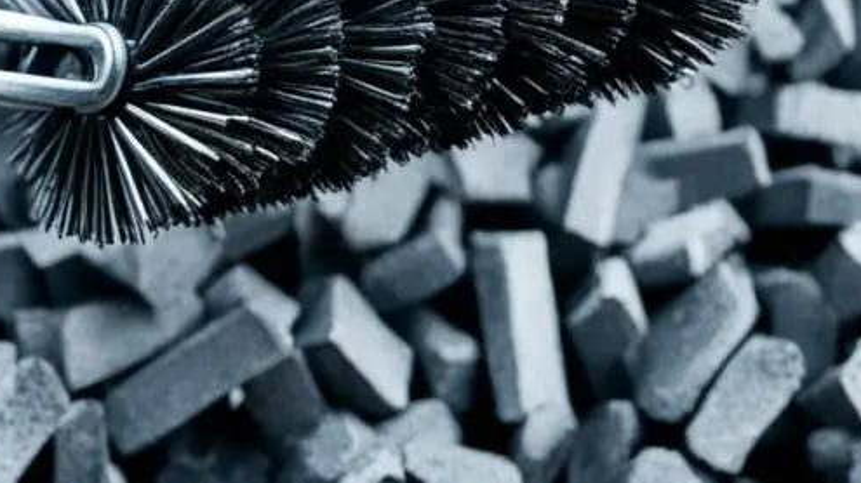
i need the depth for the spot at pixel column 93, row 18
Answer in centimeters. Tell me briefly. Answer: The camera is separated from the spot at pixel column 93, row 18 by 77 cm.
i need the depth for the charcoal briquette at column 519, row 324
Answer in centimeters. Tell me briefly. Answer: The camera is separated from the charcoal briquette at column 519, row 324 by 83 cm.
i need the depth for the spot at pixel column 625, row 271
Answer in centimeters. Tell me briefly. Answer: The camera is separated from the spot at pixel column 625, row 271 by 85 cm.
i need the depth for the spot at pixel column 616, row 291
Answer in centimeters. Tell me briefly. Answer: The camera is separated from the spot at pixel column 616, row 291 by 83 cm.
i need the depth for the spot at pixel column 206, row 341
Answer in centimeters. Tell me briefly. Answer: The camera is separated from the spot at pixel column 206, row 341 by 81 cm.
